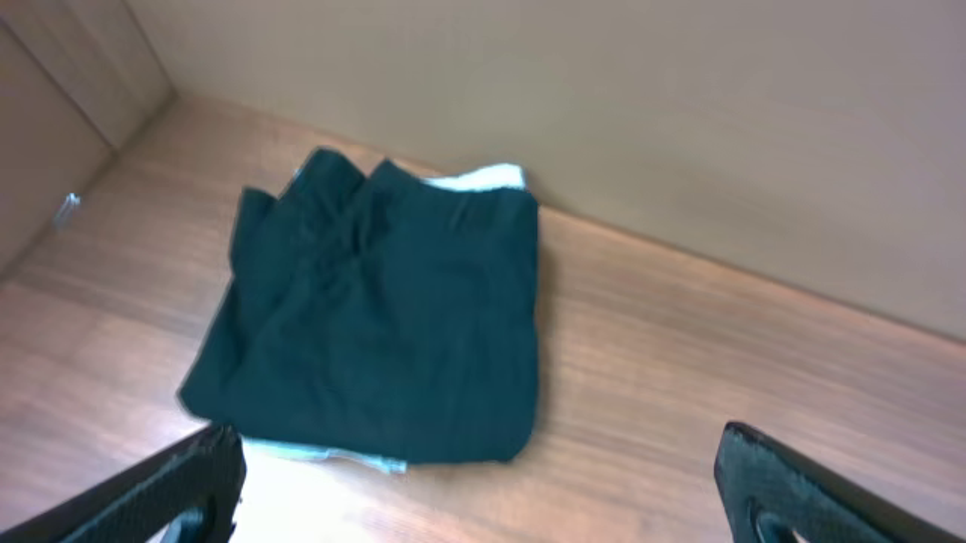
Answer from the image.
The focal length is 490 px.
In image terms, is the dark garment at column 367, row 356 left of the end effector?
Answer: yep
